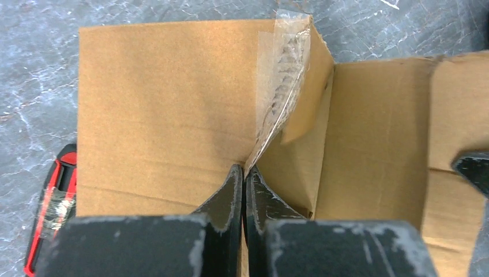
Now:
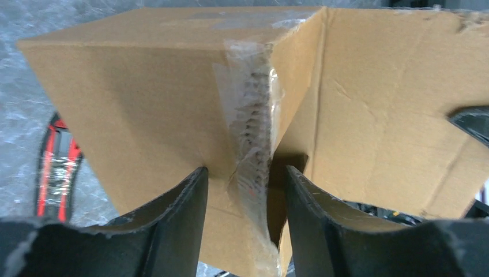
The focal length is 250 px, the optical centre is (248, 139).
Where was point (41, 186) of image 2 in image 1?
[39, 217]
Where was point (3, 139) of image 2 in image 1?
[23, 167]
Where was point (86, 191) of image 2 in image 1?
hidden
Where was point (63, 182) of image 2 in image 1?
[58, 217]
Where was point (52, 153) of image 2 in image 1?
[54, 187]
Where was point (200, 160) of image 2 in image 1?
moved
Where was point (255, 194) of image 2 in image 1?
moved
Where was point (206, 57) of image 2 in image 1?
moved
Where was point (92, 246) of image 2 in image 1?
on the gripper
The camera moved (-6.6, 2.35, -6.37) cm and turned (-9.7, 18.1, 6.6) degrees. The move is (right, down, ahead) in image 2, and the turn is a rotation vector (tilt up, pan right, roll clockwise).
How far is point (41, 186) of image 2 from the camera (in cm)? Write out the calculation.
Match in image 1: (39, 217)
Lens distortion: small
With the camera's turn undone = (39, 217) rotated by (9.7, -18.1, -6.6) degrees = (-115, 231)
Parallax in x = -115 − 41 = -156 px
Pixels from centre = -115 − 248 = -363 px
Depth = (focal length × move right − pixels from centre × move ahead) / parallax = (250 × (-6.6) − (-363) × (-6.37)) / (-156) = (-1650 − 2312.31) / (-156) = -3962.31 / (-156) = 25.4 cm
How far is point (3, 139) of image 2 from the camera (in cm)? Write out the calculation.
Match in image 1: (23, 167)
Lens distortion: small
With the camera's turn undone = (23, 167) rotated by (9.7, -18.1, -6.6) degrees = (-173, 171)
Parallax in x = -173 − 3 = -176 px
Pixels from centre = -173 − 248 = -421 px
Depth = (focal length × move right − pixels from centre × move ahead) / parallax = (250 × (-6.6) − (-421) × (-6.37)) / (-176) = (-1650 − 2681.77) / (-176) = -4331.77 / (-176) = 24.6 cm
